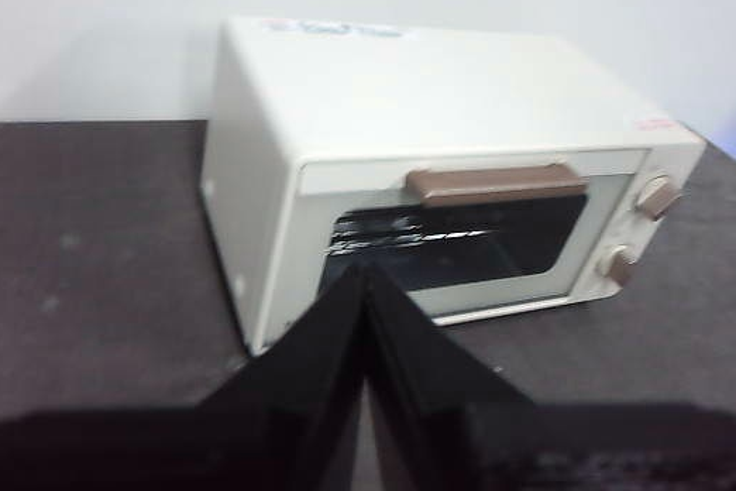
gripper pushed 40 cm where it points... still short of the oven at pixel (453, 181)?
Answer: nope
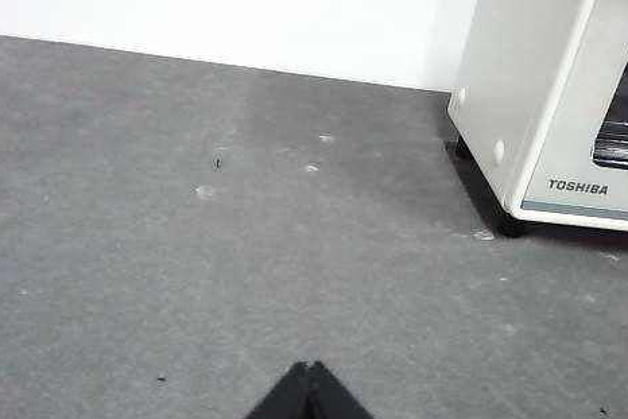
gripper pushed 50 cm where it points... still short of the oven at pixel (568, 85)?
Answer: nope
